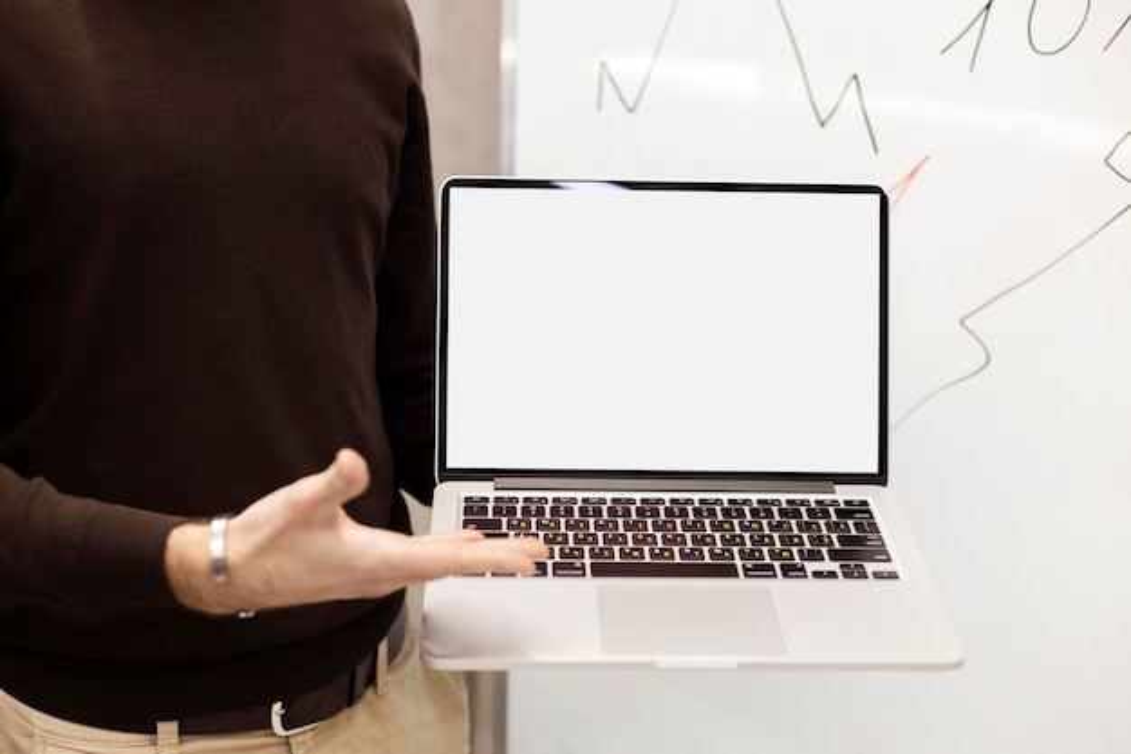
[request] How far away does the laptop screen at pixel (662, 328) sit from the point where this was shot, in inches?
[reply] About 45 in
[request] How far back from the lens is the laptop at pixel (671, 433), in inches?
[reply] About 45 in
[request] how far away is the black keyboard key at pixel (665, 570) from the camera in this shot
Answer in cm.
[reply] About 104 cm
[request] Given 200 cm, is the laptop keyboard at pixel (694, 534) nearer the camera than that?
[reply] Yes
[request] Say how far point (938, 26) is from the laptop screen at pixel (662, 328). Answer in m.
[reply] About 0.32 m
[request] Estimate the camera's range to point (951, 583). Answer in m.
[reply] About 1.28 m
